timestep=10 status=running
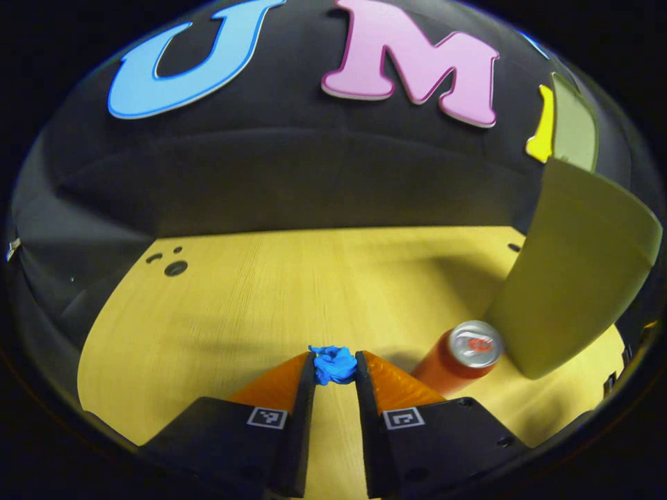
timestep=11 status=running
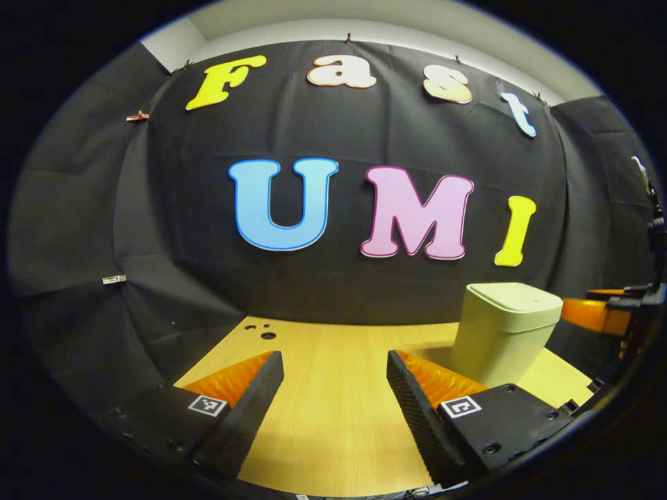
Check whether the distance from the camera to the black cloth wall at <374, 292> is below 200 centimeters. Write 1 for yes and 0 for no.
1

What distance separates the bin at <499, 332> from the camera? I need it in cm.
roughly 29 centimeters

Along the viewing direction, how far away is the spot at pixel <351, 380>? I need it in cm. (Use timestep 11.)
roughly 48 centimeters

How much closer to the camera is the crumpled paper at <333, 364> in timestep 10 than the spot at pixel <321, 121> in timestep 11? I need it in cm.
49 centimeters

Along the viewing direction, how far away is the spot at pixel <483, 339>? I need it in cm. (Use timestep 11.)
roughly 32 centimeters

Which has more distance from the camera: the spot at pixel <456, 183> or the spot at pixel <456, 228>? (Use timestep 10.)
the spot at pixel <456, 228>

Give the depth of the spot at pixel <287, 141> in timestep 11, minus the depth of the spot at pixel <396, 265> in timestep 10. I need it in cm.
21 centimeters

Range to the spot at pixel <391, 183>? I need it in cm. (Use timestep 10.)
roughly 41 centimeters

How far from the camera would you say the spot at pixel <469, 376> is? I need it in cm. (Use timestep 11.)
roughly 34 centimeters

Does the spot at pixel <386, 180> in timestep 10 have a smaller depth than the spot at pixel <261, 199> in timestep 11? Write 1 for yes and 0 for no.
1

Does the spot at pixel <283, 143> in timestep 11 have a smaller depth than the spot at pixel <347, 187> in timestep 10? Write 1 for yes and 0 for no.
0

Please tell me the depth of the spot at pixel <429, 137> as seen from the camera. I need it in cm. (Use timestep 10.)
roughly 34 centimeters

